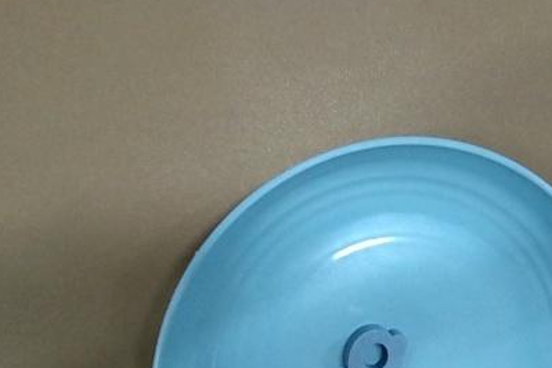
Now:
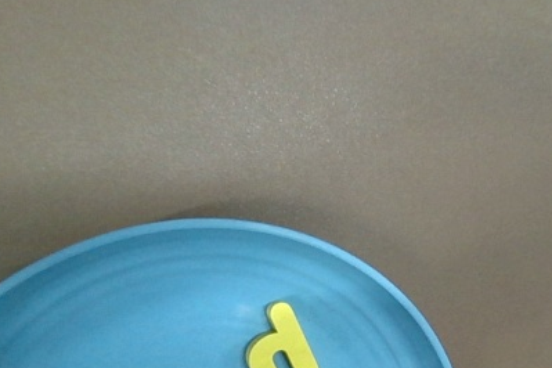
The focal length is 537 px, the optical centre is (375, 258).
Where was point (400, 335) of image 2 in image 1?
out of view
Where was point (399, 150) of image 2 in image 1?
[549, 83]
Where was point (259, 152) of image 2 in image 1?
[433, 89]
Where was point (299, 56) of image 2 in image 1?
[464, 3]
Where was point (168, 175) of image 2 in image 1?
[361, 110]
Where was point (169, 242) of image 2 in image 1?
[371, 163]
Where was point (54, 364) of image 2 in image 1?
[278, 271]
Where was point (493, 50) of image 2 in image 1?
out of view
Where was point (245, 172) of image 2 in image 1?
[422, 106]
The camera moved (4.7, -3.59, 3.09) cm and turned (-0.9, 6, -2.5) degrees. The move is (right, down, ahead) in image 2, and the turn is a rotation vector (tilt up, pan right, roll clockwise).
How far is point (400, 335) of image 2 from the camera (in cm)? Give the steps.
In image 1: out of view, so can't triangulate
Depth ≈ 21.0 cm
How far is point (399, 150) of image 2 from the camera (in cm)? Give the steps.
In image 1: (549, 83)
Lens distortion: small
With the camera's turn undone = (549, 83) rotated by (0.9, -6, 2.5) degrees = (497, 85)
Parallax in x = 497 − 399 = 98 px
Pixels from centre = 497 − 375 = 122 px
Depth = (focal length × move right − pixels from centre × move ahead) / parallax = (537 × 4.7 − 122 × 3.09) / 98 = (2523.9 − 376.98) / 98 = 2146.92 / 98 = 21.9 cm
